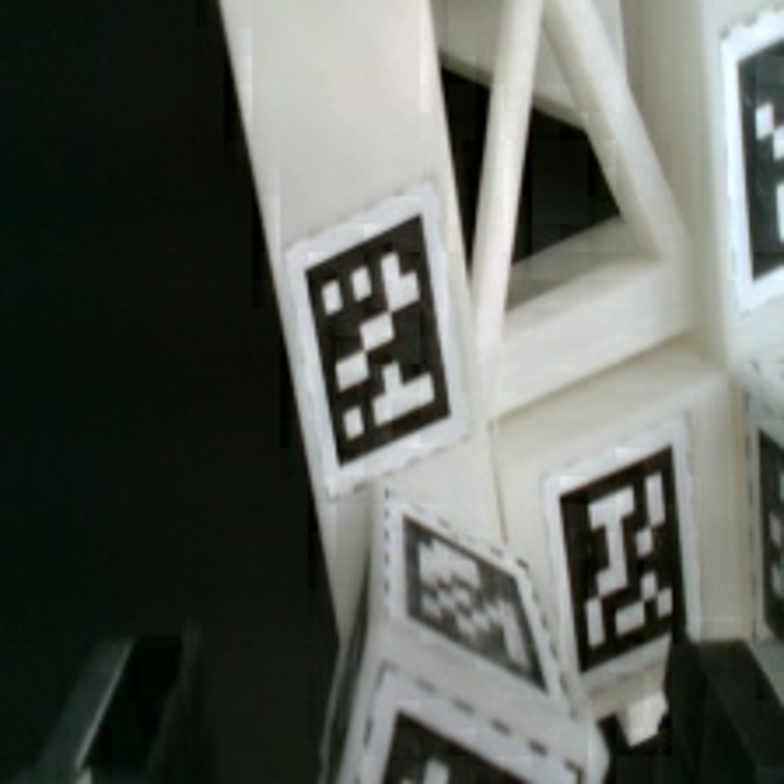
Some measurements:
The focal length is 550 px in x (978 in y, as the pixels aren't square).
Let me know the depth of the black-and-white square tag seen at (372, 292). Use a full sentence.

Measured from the camera, the black-and-white square tag seen at (372, 292) is 8.8 centimetres away.

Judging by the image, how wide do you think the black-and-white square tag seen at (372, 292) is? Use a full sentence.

The width of the black-and-white square tag seen at (372, 292) is 2.4 centimetres.

